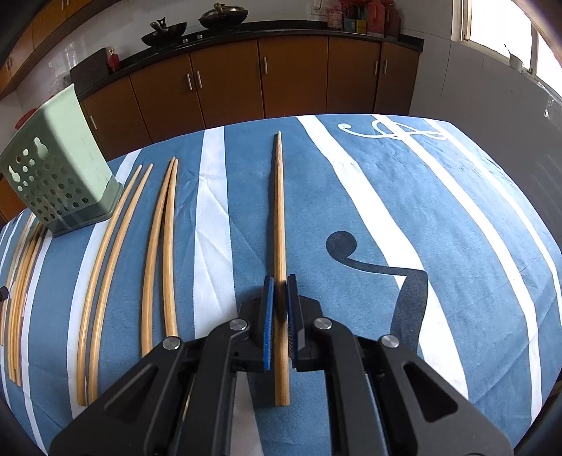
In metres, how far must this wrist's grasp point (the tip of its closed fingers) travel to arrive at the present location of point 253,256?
0.03

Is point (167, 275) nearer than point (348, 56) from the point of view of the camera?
Yes

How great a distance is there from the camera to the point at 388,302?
0.12m

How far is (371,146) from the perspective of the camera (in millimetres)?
236

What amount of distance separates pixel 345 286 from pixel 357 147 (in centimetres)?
17.6

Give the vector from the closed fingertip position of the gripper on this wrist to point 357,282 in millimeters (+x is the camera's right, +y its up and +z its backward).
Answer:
(49, 1, -1)

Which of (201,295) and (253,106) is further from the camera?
(253,106)

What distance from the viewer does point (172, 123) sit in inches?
43.98

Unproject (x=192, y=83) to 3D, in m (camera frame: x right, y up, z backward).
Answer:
(-0.503, 0.823, -0.960)

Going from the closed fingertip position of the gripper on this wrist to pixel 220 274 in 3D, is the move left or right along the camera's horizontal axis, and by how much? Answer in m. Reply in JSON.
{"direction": "left", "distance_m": 0.041}

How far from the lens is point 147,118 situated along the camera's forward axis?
3.376 ft

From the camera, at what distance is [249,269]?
140 millimetres

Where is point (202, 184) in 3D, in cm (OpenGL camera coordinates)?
(-7.5, 4.2, -19.7)

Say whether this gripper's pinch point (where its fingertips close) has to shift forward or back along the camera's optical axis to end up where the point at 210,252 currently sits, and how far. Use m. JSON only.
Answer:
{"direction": "forward", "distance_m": 0.020}

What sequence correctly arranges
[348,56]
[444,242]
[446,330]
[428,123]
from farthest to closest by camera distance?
[348,56], [428,123], [444,242], [446,330]

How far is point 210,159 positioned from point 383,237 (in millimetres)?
191

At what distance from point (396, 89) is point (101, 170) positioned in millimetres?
1746

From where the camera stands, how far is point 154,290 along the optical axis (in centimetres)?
13.0

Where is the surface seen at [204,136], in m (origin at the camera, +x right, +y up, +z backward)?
(-0.102, 0.124, -0.262)

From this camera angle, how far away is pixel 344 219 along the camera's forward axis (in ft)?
0.54

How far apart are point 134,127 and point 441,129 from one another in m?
1.51

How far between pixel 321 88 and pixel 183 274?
1412 mm

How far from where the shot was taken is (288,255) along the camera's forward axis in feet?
0.48

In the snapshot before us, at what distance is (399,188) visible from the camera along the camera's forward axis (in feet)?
0.61

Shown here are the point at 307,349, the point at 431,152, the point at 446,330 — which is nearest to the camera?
the point at 307,349

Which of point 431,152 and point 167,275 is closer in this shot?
point 167,275

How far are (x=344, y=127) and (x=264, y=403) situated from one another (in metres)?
0.31
